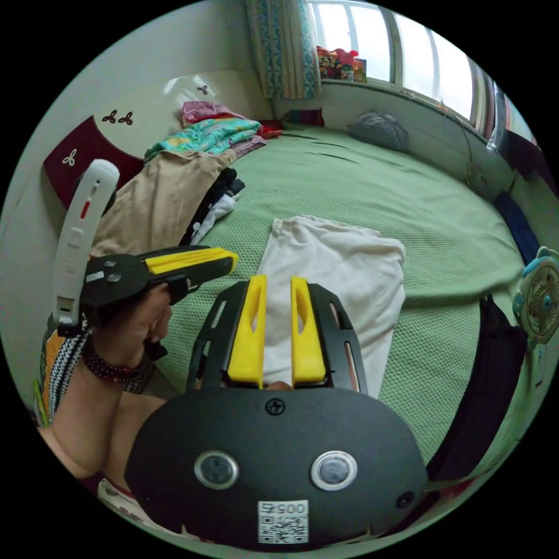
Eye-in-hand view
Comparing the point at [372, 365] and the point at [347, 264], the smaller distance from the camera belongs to the point at [372, 365].
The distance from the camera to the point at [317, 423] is 4.1 cm.
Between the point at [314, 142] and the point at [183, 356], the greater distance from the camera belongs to the point at [314, 142].
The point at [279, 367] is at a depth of 23.5 cm.
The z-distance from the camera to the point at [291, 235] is 34.1 cm.
